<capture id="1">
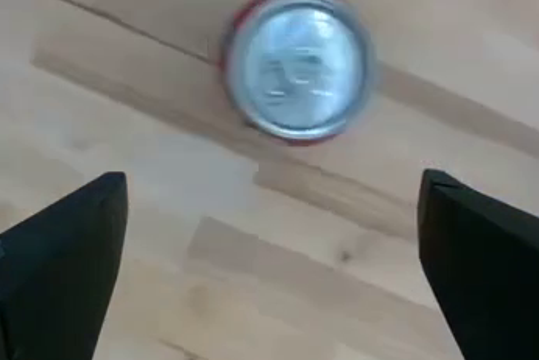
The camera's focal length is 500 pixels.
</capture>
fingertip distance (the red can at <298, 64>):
90mm
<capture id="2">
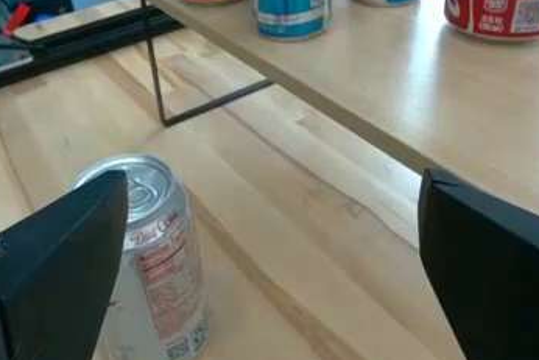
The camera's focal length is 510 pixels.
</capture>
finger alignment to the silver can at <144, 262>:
52mm left, 98mm down
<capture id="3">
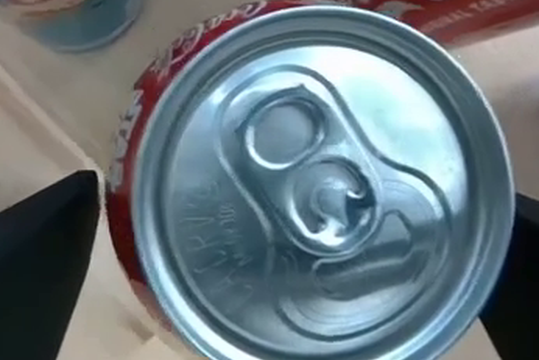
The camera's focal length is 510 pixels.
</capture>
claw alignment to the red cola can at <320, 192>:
2mm right, 21mm up
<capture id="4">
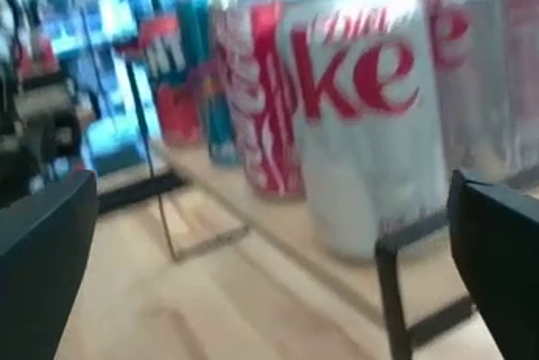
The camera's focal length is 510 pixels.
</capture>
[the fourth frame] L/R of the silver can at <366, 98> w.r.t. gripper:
Right
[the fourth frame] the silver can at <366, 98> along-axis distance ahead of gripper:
119mm
